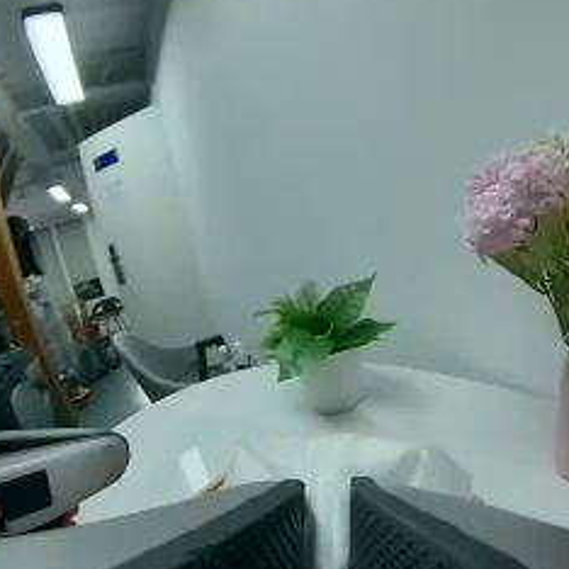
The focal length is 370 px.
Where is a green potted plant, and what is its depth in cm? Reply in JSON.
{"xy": [314, 334], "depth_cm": 47.9}
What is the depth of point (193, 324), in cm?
279.4
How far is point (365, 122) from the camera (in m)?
0.57
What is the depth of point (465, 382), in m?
0.52
